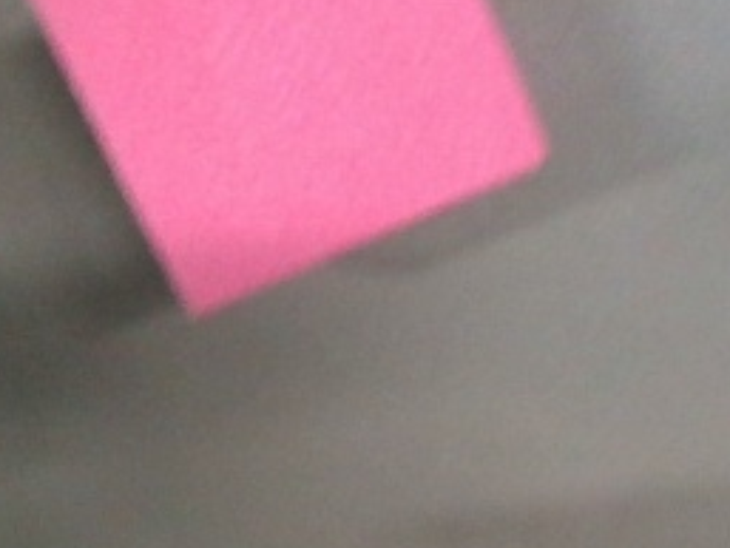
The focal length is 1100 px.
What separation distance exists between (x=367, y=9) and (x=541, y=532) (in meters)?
0.123

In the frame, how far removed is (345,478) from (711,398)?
80 millimetres

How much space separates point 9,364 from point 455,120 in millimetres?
127

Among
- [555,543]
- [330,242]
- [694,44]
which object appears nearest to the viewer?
[330,242]

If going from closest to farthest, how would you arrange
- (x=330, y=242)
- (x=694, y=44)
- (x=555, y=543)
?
(x=330, y=242) → (x=694, y=44) → (x=555, y=543)

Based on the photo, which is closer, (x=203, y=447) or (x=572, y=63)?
(x=572, y=63)

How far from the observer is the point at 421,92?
162mm

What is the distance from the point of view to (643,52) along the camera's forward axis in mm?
214

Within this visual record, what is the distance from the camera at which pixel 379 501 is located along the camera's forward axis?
0.236 m

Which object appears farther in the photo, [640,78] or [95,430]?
[95,430]

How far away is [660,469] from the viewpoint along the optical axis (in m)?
0.226

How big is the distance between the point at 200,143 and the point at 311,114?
17mm

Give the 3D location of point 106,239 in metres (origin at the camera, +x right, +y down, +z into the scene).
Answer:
(-0.053, -0.007, 0.234)

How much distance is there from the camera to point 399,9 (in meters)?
0.161

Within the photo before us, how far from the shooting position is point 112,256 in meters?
0.235

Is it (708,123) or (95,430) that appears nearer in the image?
(708,123)

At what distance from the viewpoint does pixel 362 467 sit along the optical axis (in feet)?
0.771

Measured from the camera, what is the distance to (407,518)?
235 millimetres

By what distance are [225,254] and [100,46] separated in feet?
0.115

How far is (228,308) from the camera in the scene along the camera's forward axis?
0.233 meters

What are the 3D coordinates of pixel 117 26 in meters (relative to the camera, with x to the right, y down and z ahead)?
(-0.035, -0.036, 0.167)

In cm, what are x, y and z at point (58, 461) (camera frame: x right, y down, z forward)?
(-6.7, 4.1, 24.4)

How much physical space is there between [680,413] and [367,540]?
0.073 m
